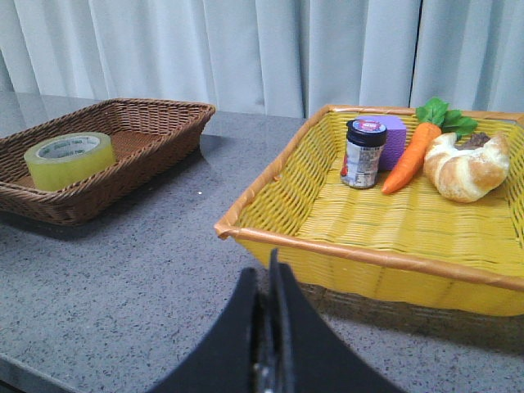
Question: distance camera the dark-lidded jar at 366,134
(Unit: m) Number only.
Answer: 0.480

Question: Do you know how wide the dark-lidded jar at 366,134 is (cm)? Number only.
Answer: 4.1

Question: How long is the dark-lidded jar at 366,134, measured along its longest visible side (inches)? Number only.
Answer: 3.3

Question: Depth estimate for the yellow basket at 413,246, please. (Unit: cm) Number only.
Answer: 40.4

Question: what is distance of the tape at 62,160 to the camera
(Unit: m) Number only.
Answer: 0.510

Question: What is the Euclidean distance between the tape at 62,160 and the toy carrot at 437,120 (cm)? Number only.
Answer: 50.3

